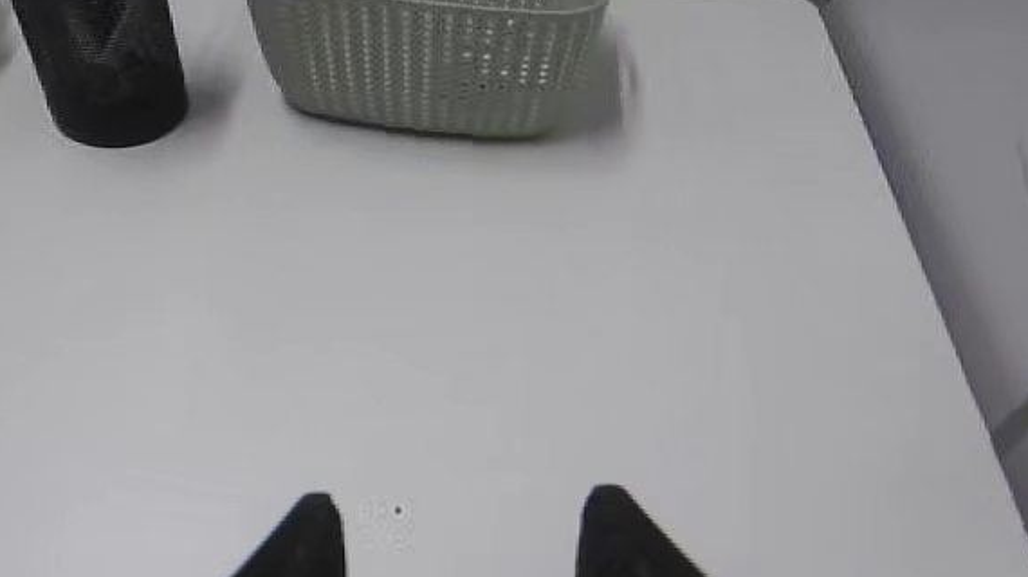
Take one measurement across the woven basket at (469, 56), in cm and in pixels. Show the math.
Real size: about 17.3 cm
Edges: (266, 56), (587, 56)
Size in the image = 587 - 266 = 321 px
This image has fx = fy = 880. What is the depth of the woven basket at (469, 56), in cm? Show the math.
Distance from the camera = focal length * real size / size in the image = 880 * 17.3 / 321 = 47.4 cm
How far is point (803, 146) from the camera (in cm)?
52.9
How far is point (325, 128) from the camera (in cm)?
50.7
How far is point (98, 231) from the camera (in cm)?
44.5
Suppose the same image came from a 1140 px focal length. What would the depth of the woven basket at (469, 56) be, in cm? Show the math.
Distance from the camera = focal length * real size / size in the image = 1140 * 17.3 / 321 = 61.4 cm
